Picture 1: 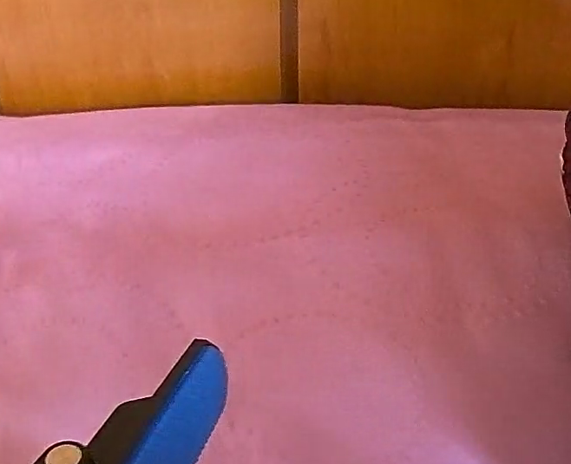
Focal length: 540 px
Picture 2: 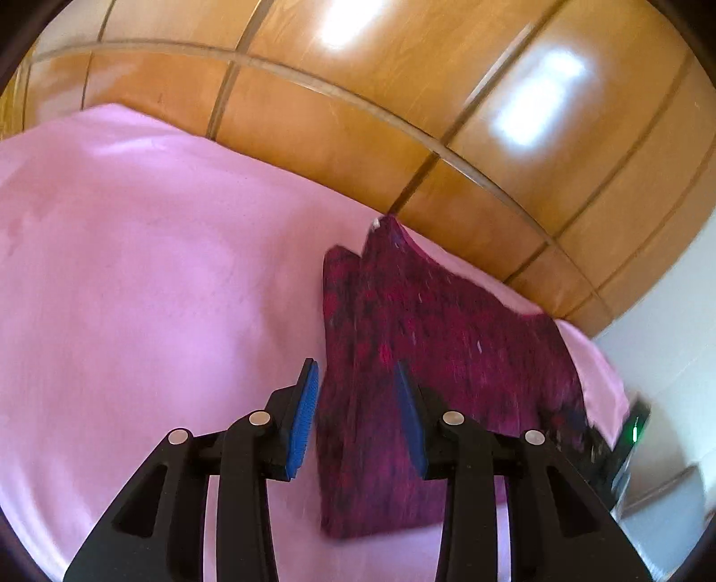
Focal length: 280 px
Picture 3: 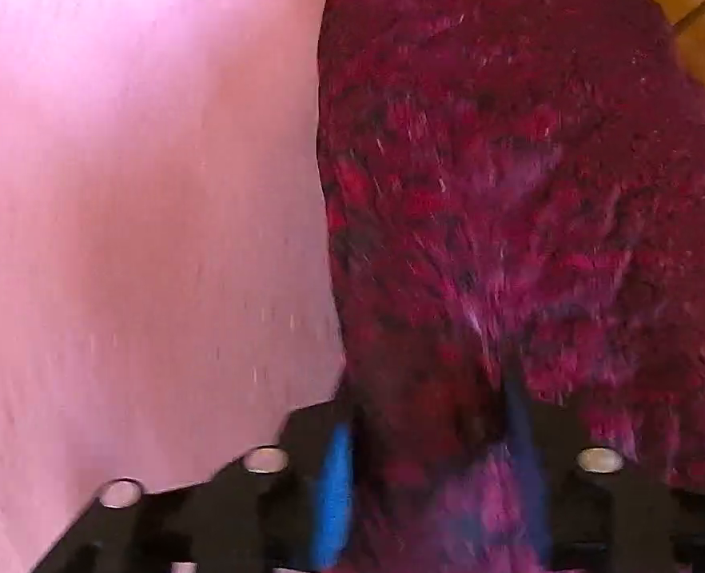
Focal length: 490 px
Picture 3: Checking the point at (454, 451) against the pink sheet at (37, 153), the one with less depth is the point at (454, 451).
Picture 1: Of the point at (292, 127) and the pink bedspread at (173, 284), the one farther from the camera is the point at (292, 127).
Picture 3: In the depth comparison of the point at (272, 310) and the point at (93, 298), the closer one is the point at (93, 298).
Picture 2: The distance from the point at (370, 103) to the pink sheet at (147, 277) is 0.393 metres.
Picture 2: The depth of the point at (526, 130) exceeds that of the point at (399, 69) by 0.058 metres.
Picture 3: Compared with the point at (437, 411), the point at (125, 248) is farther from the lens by 0.031 metres.
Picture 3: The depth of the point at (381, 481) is 0.111 metres.
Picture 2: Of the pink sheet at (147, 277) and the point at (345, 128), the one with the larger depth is the point at (345, 128).
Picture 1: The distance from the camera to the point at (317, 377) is 0.259 metres.
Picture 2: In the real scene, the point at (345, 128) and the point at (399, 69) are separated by 0.135 metres, point to point.
